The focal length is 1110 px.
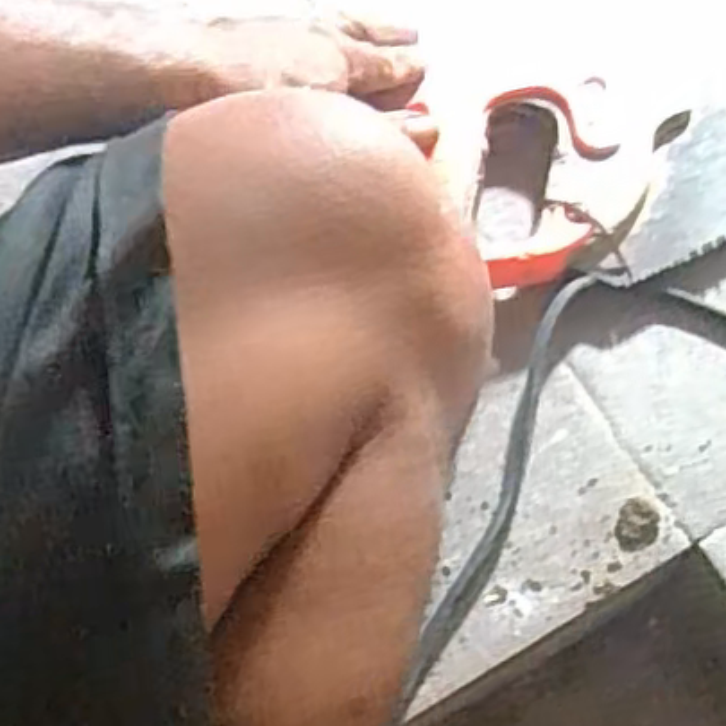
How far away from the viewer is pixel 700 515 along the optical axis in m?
0.49

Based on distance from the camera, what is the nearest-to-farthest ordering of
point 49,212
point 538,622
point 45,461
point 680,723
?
1. point 45,461
2. point 49,212
3. point 538,622
4. point 680,723

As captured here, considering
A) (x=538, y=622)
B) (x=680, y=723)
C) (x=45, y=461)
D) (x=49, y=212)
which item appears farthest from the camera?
(x=680, y=723)

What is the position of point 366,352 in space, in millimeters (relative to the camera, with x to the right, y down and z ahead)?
(2, -3, 380)

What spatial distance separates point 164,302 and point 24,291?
0.05 meters

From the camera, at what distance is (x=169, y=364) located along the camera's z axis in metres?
0.35

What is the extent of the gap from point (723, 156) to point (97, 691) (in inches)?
15.64

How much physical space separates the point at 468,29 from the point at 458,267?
3.866 ft

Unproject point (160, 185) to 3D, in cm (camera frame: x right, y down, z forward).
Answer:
(-6.6, -5.8, 38.2)

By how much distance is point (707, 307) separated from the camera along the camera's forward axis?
0.53 meters

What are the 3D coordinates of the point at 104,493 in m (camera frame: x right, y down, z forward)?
(-0.078, 0.040, 0.345)

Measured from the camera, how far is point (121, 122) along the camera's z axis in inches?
16.38

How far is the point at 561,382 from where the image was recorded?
52.5cm

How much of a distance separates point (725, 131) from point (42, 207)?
347mm

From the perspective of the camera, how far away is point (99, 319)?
1.170ft

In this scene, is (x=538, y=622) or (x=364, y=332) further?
(x=538, y=622)

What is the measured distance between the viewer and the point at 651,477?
0.50 metres

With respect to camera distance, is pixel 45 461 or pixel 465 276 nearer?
pixel 45 461

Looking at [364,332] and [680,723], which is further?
[680,723]

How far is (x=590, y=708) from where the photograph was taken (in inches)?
21.58

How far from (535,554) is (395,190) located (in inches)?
7.50

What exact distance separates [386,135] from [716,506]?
0.748 feet

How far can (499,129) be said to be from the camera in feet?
1.90
